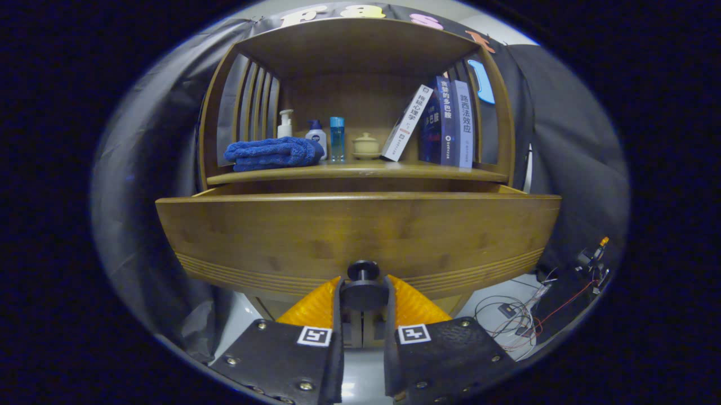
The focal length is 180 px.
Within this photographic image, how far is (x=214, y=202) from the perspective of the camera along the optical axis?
130 millimetres

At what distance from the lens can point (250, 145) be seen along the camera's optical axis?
27.3 centimetres

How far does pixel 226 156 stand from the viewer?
26.2 cm

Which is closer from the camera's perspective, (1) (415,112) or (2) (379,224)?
(2) (379,224)

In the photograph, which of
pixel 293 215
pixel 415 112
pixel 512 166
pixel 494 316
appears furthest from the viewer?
pixel 494 316

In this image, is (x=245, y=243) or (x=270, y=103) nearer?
(x=245, y=243)

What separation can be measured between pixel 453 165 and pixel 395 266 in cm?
34.6

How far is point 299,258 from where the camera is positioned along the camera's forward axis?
15.3 cm

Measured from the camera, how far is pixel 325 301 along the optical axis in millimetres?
103

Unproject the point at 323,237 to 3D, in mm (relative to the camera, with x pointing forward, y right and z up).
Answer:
(145, -33, -25)

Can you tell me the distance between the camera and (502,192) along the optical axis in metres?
0.249

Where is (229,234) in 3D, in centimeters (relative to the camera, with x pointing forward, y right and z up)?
(14.4, -13.1, -2.8)

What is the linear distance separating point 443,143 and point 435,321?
0.413 meters

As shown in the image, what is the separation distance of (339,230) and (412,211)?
60 millimetres

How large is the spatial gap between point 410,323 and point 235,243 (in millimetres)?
170

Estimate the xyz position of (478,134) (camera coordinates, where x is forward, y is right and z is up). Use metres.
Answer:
(0.330, 0.263, 0.200)

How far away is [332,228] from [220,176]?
252 mm

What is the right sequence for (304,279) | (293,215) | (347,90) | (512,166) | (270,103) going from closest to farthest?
(293,215) < (304,279) < (512,166) < (270,103) < (347,90)

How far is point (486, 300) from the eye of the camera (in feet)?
2.468

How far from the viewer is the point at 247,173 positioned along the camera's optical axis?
25.5 centimetres

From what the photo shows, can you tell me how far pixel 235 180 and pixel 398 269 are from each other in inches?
10.72

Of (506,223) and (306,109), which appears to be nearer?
(506,223)

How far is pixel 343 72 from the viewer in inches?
18.12
